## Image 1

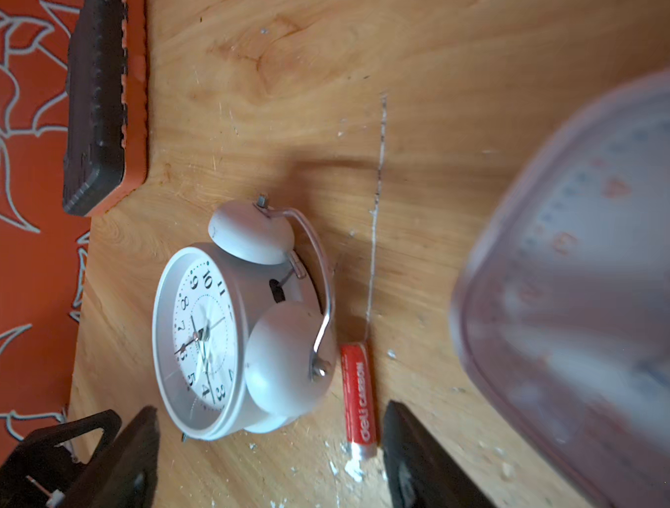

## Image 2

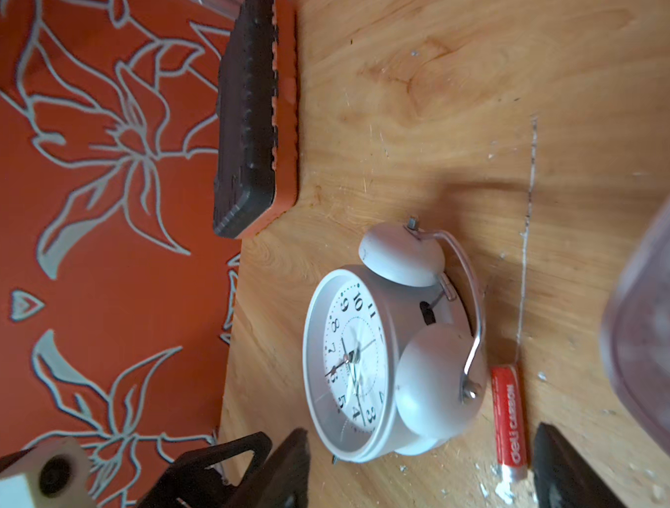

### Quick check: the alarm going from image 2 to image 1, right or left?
left

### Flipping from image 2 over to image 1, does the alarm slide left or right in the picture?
left

